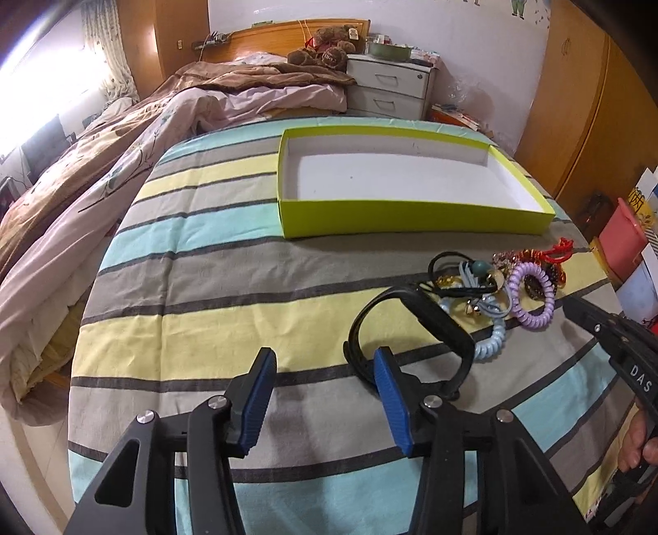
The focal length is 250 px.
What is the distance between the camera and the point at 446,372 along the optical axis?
0.13 meters

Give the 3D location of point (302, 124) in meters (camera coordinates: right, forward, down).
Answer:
(-0.035, 0.312, -0.238)

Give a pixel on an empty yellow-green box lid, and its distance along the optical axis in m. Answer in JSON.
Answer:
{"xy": [411, 214], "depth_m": 0.174}

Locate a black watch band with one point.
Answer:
[415,329]

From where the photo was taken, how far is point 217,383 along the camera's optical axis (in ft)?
0.41

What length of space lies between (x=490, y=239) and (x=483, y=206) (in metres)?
0.04

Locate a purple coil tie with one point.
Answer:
(531, 296)

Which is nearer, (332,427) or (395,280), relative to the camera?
(332,427)

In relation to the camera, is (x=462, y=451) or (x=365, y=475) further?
(x=365, y=475)

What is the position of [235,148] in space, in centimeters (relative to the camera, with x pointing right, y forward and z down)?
(-12.1, 28.3, -18.5)

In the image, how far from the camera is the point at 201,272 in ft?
0.54

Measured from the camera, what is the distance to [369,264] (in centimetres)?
17.3

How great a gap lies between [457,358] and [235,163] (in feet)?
0.97

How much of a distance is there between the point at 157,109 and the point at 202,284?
1.35 metres

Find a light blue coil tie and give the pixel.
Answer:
(492, 344)

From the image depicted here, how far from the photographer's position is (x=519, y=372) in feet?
0.41

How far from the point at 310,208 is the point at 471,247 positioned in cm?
13.7

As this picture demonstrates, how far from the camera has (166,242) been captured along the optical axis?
18.3 cm

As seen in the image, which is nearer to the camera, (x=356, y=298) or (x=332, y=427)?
(x=332, y=427)

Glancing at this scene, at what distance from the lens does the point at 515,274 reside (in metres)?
0.15

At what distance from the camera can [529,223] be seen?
0.610 feet
